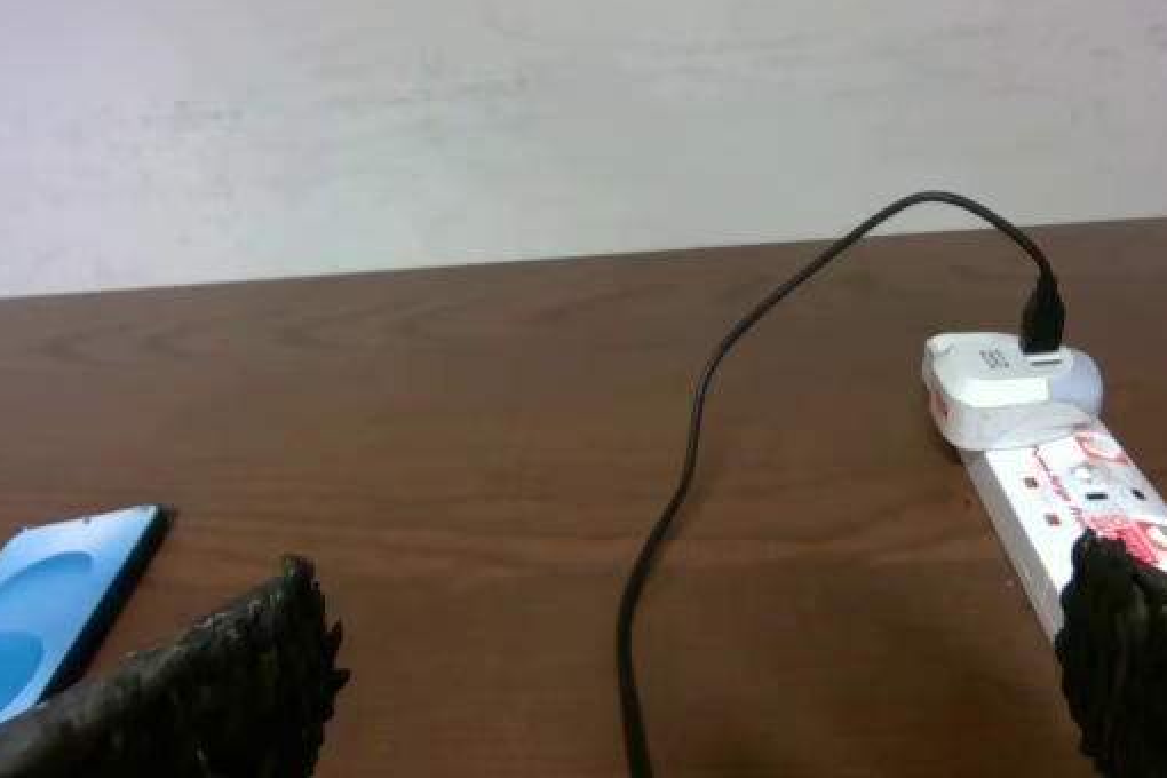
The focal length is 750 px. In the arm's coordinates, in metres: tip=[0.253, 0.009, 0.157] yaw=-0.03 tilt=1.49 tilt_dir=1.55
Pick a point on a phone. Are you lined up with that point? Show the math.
Phone: pixel (37, 607)
Going straight down, the gripper lands: below the image
Offset right in the image ≈ -0.301 m
Offset up in the image ≈ 0.163 m
Image right, in the arm's axes = (cos(yaw), sin(yaw)) = (cos(-0.03), sin(-0.03)) = (1.000, -0.030)
Image up, in the arm's axes = (-sin(yaw), cos(yaw)) = (0.030, 1.000)
Move = offset right × image right + offset up × image up = -0.301 × (1.000, -0.030) + 0.163 × (0.030, 1.000) = (-0.296, 0.172) m
Goal = tip + move = (0.253, 0.009) + (-0.296, 0.172) = (-0.043, 0.181) m
Distance to move = √((-0.296)² + 0.172²) = 0.342 m
Lined up (within 0.02 m)? 0.342 ≥ 0.02, so no
